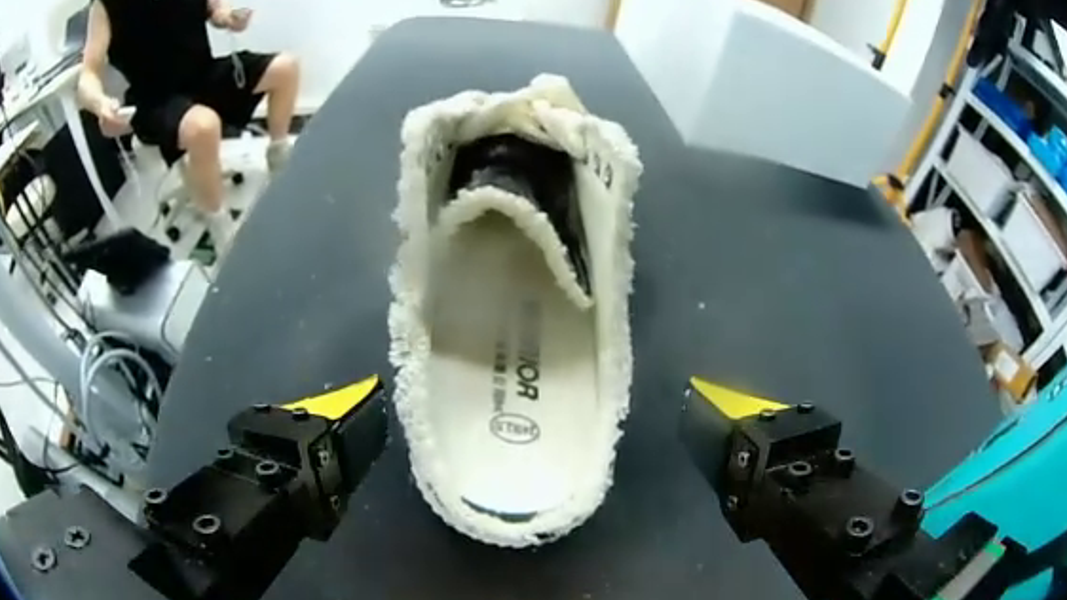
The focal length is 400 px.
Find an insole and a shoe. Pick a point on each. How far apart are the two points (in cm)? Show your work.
Insole: at (513, 348), depth: about 15.3 cm
Shoe: at (509, 280), depth: about 17.0 cm
Difference in the image plane: about 2.6 cm
Depth difference = 17.0 - 15.3 = 1.7 cm
Total distance = sqrt(difference in the image plane^2 + depth difference^2) = sqrt(2.6^2 + 1.7^2) = 3.1 cm
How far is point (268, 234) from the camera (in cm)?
21.2
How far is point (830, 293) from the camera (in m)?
0.244
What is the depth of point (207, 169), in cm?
87.0
